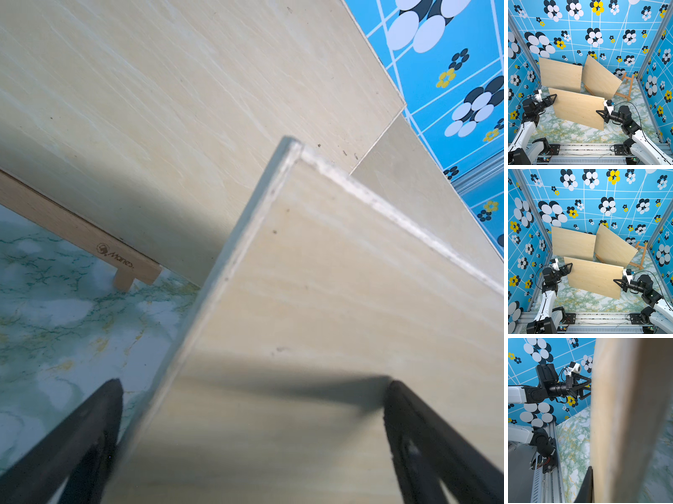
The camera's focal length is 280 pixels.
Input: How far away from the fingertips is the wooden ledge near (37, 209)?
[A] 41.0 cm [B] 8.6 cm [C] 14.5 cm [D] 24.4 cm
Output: D
